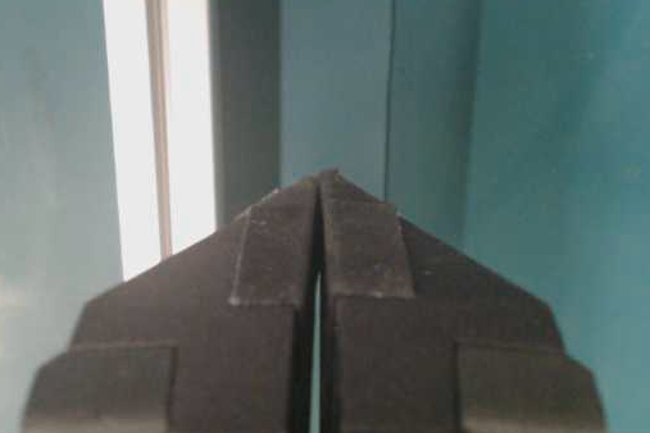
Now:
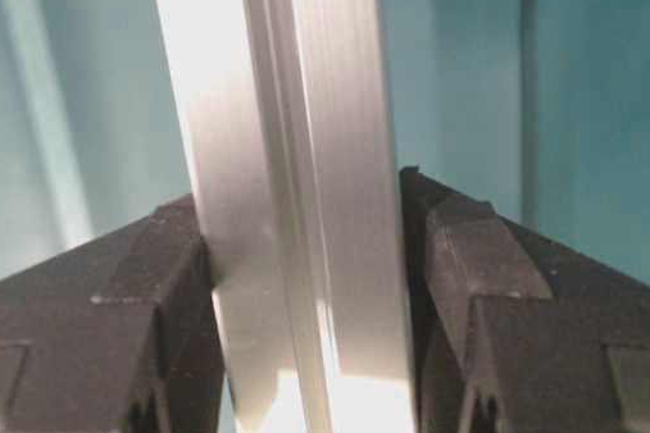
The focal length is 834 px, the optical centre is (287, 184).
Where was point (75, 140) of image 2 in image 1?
out of view
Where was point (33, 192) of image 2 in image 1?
out of view
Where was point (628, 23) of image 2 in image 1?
[508, 119]
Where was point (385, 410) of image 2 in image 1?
out of view
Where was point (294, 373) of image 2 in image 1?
out of view
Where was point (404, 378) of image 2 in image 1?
out of view
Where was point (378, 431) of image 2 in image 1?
out of view
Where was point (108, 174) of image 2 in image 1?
out of view
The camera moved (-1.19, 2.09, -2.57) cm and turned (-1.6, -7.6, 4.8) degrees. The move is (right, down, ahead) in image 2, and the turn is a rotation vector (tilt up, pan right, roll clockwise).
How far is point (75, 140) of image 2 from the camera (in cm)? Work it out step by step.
Same point in image 1: out of view, so can't triangulate
Estimated depth ≈ 34.4 cm
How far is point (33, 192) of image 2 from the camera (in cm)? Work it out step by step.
Same point in image 1: out of view, so can't triangulate
Estimated depth ≈ 35.3 cm
